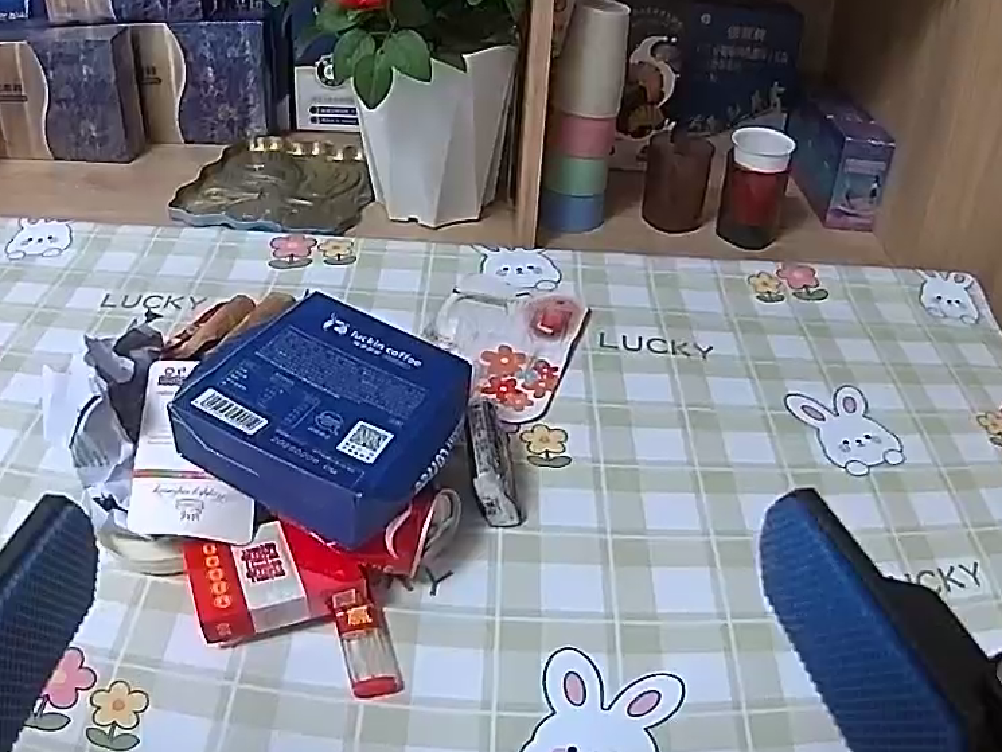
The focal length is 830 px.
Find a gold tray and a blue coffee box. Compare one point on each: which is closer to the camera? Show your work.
Gold tray: at (271, 186), depth ~ 90.9 cm
Blue coffee box: at (327, 410), depth ~ 43.6 cm
Compare the depths: 43.6 < 90.9
Closer: blue coffee box
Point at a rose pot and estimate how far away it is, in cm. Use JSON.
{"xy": [432, 125], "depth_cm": 76.5}
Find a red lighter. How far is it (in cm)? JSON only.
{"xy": [367, 646], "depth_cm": 39.5}
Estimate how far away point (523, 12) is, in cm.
72.3
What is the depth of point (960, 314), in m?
0.680
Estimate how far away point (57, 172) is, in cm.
94.9
